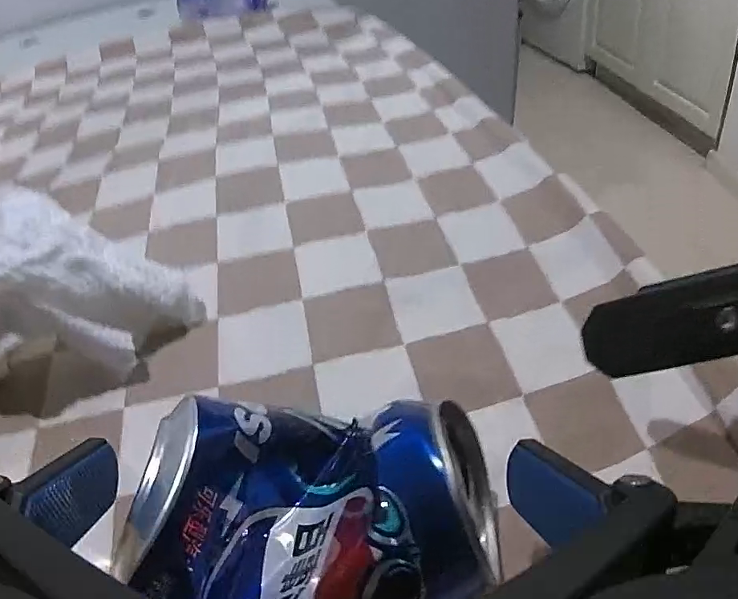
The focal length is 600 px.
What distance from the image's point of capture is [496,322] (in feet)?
0.821

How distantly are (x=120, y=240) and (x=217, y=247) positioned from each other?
5.7 centimetres

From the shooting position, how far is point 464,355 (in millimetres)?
237

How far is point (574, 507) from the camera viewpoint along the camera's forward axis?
11.1cm

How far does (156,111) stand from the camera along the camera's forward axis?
435 millimetres

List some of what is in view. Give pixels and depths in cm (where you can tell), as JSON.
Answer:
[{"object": "checkered cloth", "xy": [314, 169], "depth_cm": 35.0}, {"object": "crushed blue Pepsi can", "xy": [314, 518]}, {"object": "crumpled white tissue", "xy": [42, 281], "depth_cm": 20.0}]

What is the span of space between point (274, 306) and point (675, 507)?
19.9cm

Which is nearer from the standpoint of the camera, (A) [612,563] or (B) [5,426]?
(A) [612,563]

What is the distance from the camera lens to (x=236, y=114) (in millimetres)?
418

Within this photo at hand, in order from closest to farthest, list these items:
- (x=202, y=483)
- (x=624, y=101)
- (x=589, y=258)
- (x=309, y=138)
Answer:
(x=202, y=483) → (x=589, y=258) → (x=309, y=138) → (x=624, y=101)

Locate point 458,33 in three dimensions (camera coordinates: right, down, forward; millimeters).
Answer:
(167, -474, 994)

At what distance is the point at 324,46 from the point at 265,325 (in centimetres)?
37.6

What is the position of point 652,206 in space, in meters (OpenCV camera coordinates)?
(0.868, -0.281, 1.672)

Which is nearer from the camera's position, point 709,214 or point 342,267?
point 342,267

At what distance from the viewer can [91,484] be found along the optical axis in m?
0.119

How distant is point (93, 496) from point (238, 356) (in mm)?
122

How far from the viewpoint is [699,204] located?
1.688m

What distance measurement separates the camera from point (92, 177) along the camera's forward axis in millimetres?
358
